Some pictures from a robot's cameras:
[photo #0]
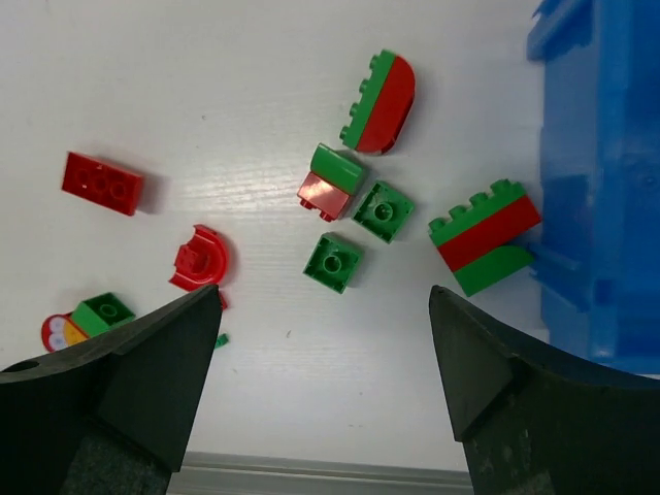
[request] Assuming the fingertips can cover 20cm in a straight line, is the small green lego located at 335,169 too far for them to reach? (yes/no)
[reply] no
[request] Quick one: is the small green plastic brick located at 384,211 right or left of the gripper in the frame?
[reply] right
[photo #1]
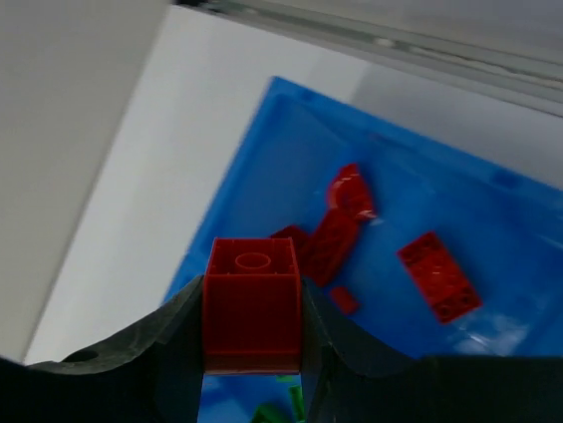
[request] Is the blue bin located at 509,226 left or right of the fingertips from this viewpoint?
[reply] right
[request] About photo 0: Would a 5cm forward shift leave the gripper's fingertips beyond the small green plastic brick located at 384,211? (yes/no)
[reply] no
